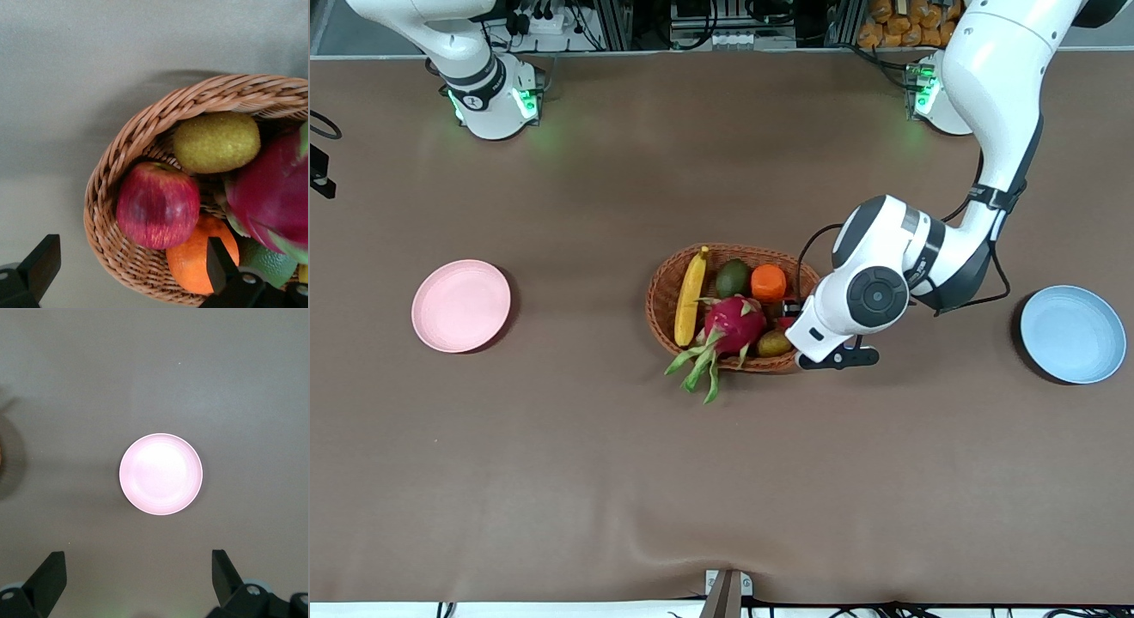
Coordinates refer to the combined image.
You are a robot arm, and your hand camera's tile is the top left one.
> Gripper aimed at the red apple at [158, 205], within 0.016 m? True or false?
False
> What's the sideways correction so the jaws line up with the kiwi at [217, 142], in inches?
right 2.3
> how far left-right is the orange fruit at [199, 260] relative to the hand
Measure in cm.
right 5.5
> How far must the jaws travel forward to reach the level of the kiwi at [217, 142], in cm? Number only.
2.0
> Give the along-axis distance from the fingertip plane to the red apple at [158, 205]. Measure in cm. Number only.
2.2
